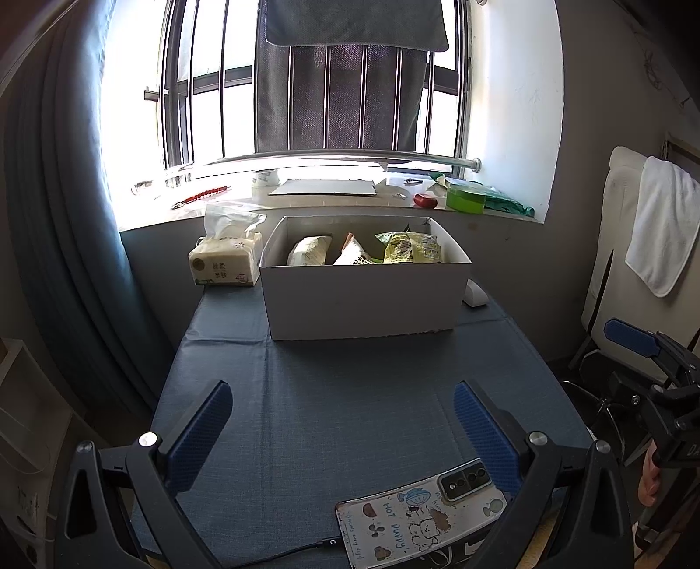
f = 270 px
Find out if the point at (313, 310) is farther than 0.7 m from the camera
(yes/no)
no
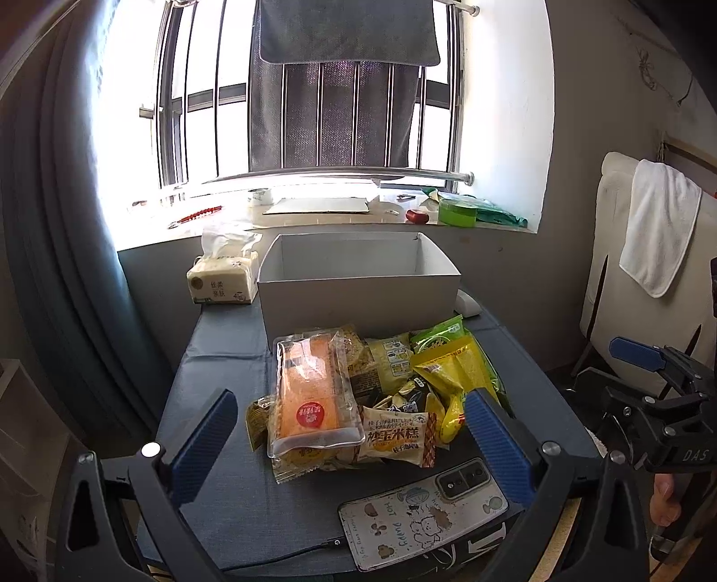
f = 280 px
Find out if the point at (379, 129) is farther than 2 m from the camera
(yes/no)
no
